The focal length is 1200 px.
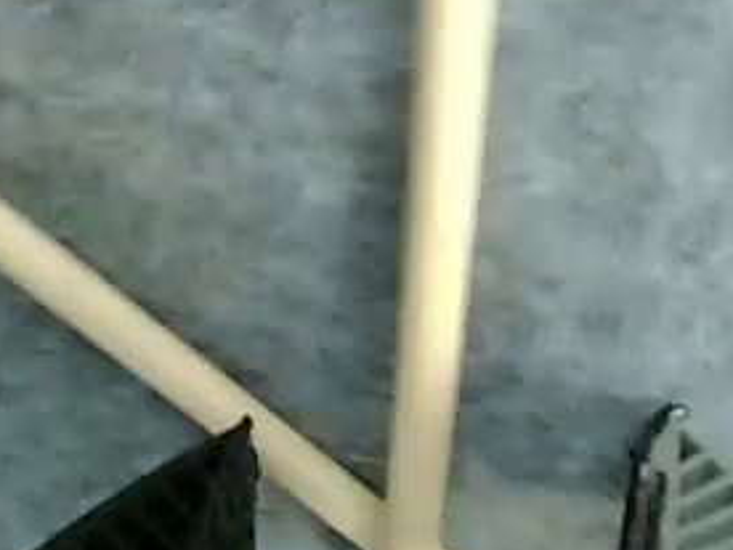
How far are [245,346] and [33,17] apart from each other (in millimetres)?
38

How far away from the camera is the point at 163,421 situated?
12.4 cm

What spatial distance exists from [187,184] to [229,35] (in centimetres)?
1.5

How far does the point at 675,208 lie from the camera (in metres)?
0.11

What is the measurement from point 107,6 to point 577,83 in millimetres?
43

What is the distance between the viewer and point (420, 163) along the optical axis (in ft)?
0.36

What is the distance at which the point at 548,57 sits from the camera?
4.27 inches

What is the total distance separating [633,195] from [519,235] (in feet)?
0.04

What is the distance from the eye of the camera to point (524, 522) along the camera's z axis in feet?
0.42

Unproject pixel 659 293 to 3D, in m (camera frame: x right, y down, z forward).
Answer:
(0.028, 0.002, 0.118)

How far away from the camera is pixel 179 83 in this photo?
0.359ft

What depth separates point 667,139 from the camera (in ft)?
0.37

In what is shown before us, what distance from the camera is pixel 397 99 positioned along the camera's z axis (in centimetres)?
11.0

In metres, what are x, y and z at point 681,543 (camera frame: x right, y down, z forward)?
(0.027, 0.023, 0.104)

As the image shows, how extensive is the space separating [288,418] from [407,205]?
2.7 centimetres

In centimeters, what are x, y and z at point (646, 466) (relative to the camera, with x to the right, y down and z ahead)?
(2.6, 1.8, 11.4)

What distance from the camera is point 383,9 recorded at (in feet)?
0.35
